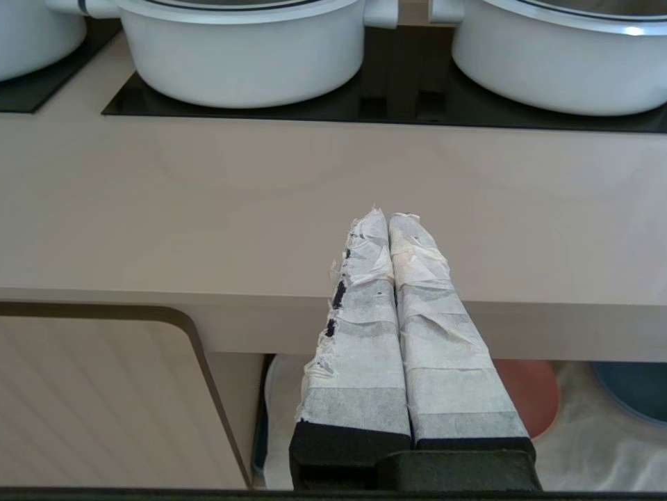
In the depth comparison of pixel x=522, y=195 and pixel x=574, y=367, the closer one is pixel x=522, y=195.
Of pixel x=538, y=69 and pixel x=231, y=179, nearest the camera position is pixel x=231, y=179.
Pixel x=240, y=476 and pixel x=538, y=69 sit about 670 millimeters from each other.
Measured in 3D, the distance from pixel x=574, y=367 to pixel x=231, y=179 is 679 millimeters.
